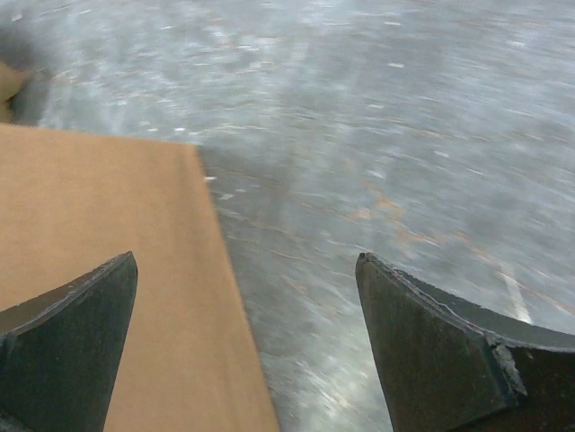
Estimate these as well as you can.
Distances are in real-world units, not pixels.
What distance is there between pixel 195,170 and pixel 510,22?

Close to 22 centimeters.

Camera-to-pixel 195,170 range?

Approximately 29 centimeters.

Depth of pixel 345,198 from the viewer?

About 27 centimeters.

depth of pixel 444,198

Maybe 25 centimeters.

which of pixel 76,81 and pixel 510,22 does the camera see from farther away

Pixel 76,81 sits farther back.

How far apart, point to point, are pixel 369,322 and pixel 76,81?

Best guess: 34 centimeters.

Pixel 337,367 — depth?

Roughly 28 centimeters from the viewpoint.

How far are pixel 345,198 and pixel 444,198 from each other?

Around 6 centimeters.

